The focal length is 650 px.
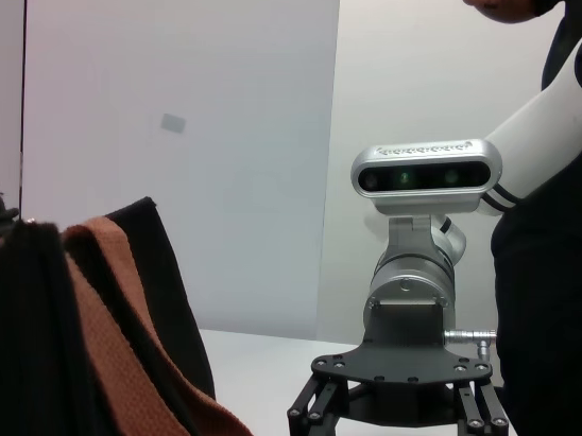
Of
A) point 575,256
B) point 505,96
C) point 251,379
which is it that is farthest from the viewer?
point 505,96

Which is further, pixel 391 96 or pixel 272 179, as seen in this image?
pixel 391 96

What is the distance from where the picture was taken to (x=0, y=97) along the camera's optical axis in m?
0.83

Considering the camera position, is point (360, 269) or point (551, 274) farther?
point (360, 269)

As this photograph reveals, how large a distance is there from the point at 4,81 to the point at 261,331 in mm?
466

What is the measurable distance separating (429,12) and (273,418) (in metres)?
1.37

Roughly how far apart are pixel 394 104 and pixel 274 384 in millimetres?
1193

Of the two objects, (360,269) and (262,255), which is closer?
(262,255)

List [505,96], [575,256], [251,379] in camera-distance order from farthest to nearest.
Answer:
[505,96] → [575,256] → [251,379]

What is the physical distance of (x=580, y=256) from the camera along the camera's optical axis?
0.83 metres

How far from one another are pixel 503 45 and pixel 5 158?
4.269ft

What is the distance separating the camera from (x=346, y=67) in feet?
5.73

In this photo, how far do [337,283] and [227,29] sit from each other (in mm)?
1125

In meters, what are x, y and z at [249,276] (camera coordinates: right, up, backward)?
(-0.057, -0.079, -0.870)

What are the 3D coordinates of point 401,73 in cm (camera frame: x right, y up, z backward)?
(29.3, 38.2, -173.0)

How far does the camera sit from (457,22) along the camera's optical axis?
5.586ft

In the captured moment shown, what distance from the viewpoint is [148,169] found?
0.87 metres

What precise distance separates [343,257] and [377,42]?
0.59 metres

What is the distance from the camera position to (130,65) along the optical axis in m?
0.85

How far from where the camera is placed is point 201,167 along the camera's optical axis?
0.86 meters

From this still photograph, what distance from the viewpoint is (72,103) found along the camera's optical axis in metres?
0.87

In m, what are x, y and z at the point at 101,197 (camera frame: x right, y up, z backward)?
(-0.257, 0.027, -0.878)

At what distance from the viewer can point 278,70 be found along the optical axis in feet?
2.74
